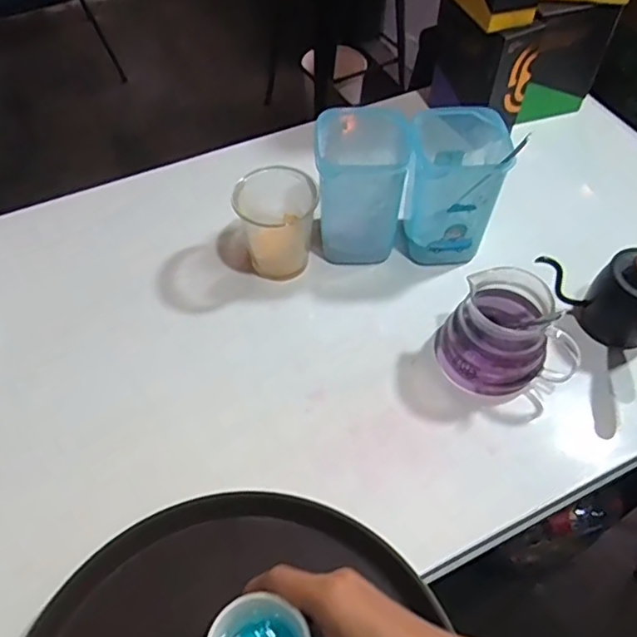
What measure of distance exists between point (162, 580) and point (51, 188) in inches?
80.54

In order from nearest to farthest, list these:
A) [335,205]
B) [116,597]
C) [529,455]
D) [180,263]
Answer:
[116,597] → [529,455] → [335,205] → [180,263]

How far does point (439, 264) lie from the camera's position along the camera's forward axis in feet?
2.177

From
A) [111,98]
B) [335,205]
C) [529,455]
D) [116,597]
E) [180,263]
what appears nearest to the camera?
[116,597]

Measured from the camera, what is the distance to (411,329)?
619mm

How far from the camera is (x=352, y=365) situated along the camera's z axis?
0.593m

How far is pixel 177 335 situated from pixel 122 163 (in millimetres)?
1775

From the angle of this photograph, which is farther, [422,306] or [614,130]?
[614,130]

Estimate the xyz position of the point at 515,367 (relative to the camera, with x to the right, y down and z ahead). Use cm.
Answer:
(18.7, 4.7, 56.0)

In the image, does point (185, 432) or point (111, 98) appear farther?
point (111, 98)

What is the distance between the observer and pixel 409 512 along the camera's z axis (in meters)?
0.535

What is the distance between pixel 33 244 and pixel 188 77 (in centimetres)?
169.3

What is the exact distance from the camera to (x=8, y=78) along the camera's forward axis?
204.4cm

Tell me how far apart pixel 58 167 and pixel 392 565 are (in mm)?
2121

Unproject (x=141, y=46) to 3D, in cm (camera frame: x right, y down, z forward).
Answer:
(-64.9, -100.0, 216.1)

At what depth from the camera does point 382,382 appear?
58.1 centimetres

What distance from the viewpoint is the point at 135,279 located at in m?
0.664

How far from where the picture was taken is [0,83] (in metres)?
2.044

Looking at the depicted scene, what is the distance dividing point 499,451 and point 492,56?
1.455 feet

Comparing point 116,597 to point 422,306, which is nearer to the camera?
point 116,597

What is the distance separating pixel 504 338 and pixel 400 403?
11.5 cm

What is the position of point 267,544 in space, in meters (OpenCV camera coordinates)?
(-0.043, 0.190, 0.496)

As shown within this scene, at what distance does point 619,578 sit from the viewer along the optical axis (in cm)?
128.0
